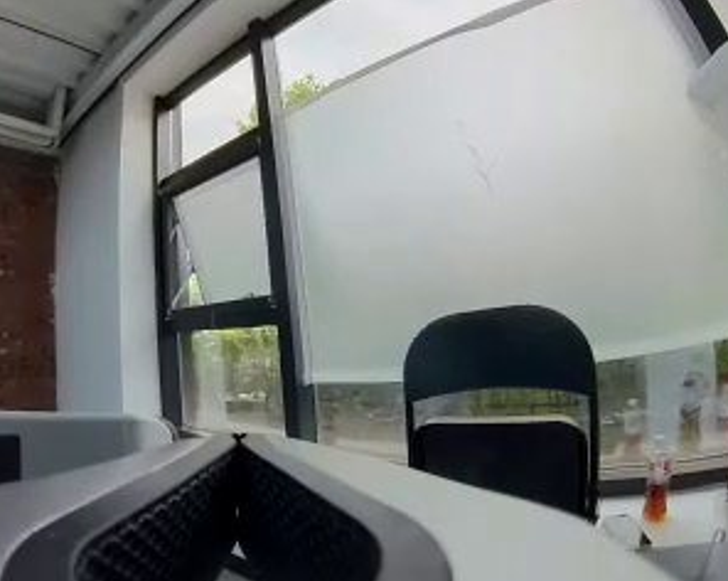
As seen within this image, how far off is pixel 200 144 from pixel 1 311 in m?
1.88

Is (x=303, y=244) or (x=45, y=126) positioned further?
(x=45, y=126)

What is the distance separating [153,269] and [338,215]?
117.0 cm

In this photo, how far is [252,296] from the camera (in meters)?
1.70

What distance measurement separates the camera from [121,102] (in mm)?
1754

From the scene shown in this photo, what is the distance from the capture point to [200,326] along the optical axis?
1.77 meters

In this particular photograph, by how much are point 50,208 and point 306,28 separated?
2.37 m

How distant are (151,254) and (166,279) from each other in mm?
174

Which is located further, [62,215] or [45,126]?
[62,215]

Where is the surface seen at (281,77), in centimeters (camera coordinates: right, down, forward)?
(-35.7, -104.9, 163.1)

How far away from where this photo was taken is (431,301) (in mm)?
1333

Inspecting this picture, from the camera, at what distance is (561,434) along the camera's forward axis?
2.491ft

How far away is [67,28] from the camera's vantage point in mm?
1419

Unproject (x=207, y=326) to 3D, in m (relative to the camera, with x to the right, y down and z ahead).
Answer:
(-0.767, 0.191, 1.742)

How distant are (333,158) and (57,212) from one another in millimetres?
2333

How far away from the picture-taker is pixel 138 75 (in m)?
1.72

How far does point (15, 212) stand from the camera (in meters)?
1.90

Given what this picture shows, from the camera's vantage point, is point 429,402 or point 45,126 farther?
point 45,126

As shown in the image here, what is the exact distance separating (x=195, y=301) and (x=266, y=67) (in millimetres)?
1291

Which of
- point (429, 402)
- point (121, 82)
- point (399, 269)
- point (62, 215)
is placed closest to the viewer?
point (429, 402)

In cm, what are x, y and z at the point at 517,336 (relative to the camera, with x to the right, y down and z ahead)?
(34.3, 10.2, 85.2)

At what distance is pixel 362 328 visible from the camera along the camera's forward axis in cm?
144.8

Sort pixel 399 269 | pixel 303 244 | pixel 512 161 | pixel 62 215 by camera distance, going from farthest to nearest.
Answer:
pixel 62 215 > pixel 303 244 > pixel 399 269 > pixel 512 161
